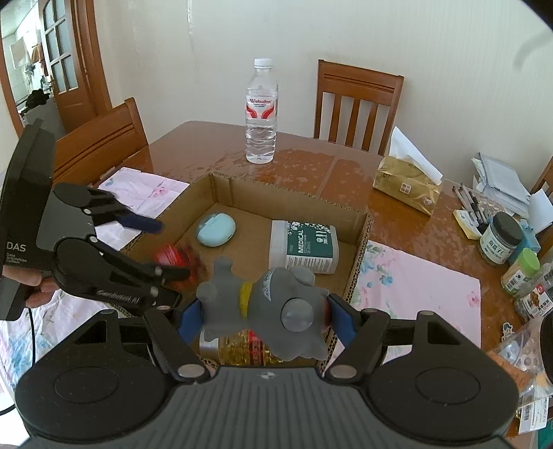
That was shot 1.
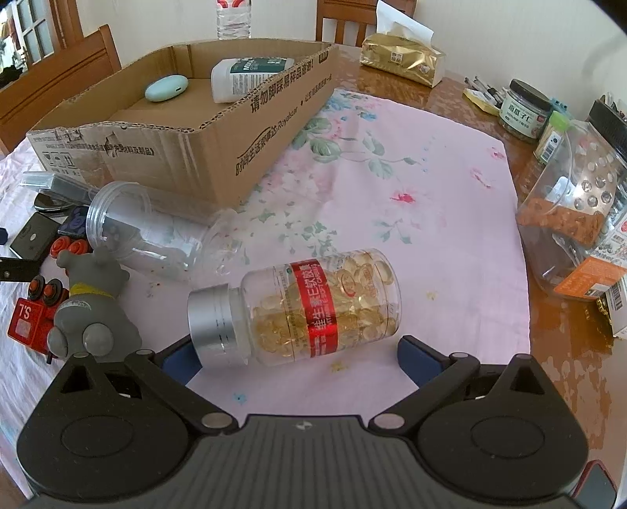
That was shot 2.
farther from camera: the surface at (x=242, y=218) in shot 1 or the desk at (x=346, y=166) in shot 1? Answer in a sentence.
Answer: The desk at (x=346, y=166) in shot 1 sits farther back.
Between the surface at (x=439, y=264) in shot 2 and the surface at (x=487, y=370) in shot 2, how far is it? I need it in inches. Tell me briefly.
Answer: Looks like 4in.
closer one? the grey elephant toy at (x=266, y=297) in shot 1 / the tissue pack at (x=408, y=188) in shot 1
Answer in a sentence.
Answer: That would be the grey elephant toy.
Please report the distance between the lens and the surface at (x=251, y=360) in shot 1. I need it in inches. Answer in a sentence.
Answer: I'd say 8in.
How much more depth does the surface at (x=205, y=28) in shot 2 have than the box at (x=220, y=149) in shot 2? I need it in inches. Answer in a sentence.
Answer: That's about 34in.
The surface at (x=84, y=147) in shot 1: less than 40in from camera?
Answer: Yes.
